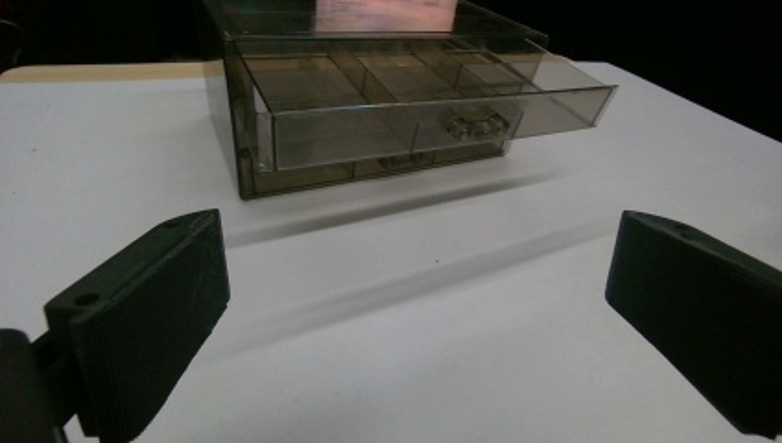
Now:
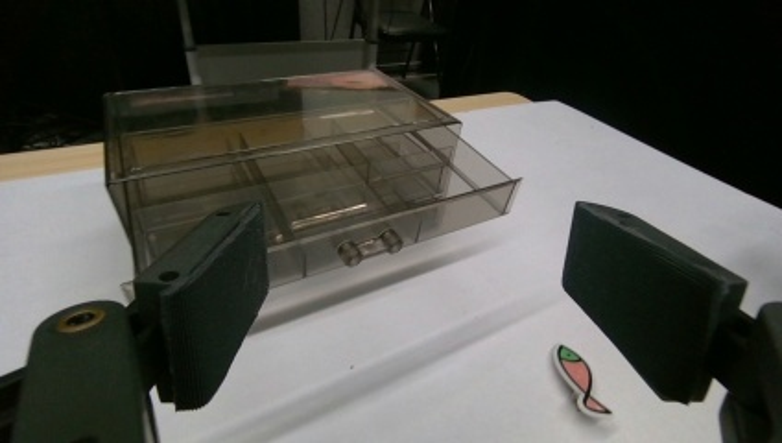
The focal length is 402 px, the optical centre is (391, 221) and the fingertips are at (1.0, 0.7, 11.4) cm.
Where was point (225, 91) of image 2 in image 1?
out of view
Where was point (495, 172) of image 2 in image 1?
[585, 78]
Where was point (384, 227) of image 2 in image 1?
[490, 111]
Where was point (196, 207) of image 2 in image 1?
[301, 83]
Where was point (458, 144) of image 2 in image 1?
[543, 57]
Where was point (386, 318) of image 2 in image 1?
[465, 224]
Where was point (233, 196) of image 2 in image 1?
[330, 78]
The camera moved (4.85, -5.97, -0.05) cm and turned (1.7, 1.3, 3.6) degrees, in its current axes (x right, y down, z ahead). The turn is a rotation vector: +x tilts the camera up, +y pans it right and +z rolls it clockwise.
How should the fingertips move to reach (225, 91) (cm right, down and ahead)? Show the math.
Match in image 1: out of view, so can't triangulate
Estimated depth ≈ 31.3 cm
Right of the camera = (x − centre x) × depth / focal length = (225 − 391) × 31.3 / 402 = -12.9 cm
Down from the camera = (y − centre y) × depth / focal length = (91 − 221) × 31.3 / 402 = -10.1 cm
From the fingertips = (right, down, depth) − fingertips = (-12.9, -10.1, 31.3) − (1.0, 0.7, 11.4) = (-13.9, -10.8, 19.9) cm
Between the fingers? no
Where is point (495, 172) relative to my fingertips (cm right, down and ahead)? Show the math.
Match in image 1: (585, 78)
Lens distortion: small
With the camera's turn undone = (585, 78) rotated by (-1.7, -1.3, -3.6) degrees = (563, 81)
Disparity in y = 81 − 172 = -91 px
Pixels from centre = 81 − 221 = -140 px
Depth = (focal length × move down − pixels from centre × move ahead) / disparity = (402 × (-5.97) − (-140) × (-0.05)) / (-91) = (-2399.94 − 7) / (-91) = -2406.94 / (-91) = 26.4 cm
Right of the camera = (x − centre x) × depth / focal length = (495 − 391) × 26.4 / 402 = 6.8 cm
Down from the camera = (y − centre y) × depth / focal length = (172 − 221) × 26.4 / 402 = -3.2 cm
From the fingertips = (right, down, depth) − fingertips = (6.8, -3.2, 26.4) − (1.0, 0.7, 11.4) = (5.8, -3.9, 15.0) cm
Between the fingers? no
